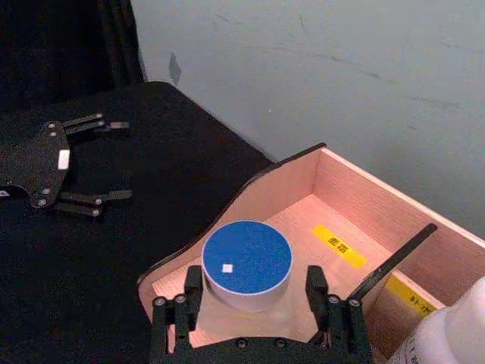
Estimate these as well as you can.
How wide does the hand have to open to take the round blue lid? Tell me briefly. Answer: Roughly 4.6 cm.
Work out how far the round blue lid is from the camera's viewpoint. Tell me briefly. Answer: 15.0 cm.
